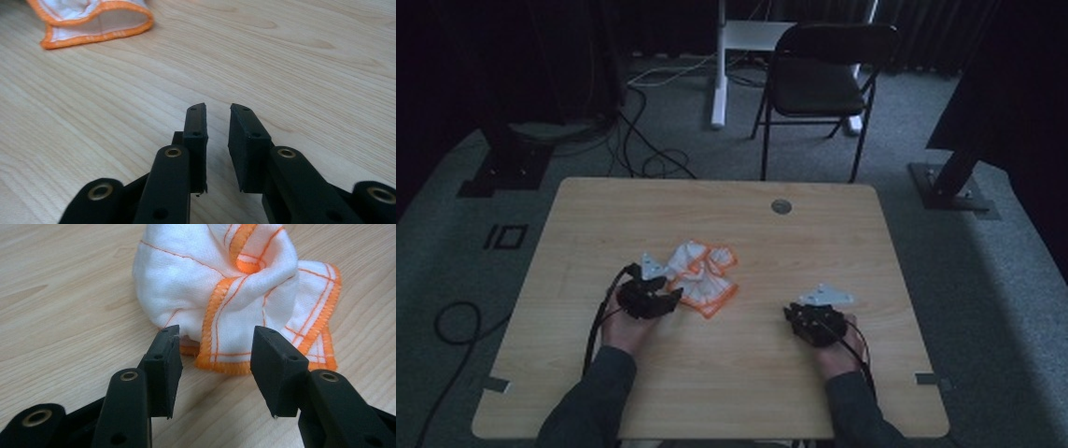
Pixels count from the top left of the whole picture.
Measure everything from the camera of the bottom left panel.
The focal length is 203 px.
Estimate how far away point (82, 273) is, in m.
0.183
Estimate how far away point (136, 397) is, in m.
0.060
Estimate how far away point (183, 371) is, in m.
0.139
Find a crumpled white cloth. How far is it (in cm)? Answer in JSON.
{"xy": [224, 294], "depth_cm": 11.7}
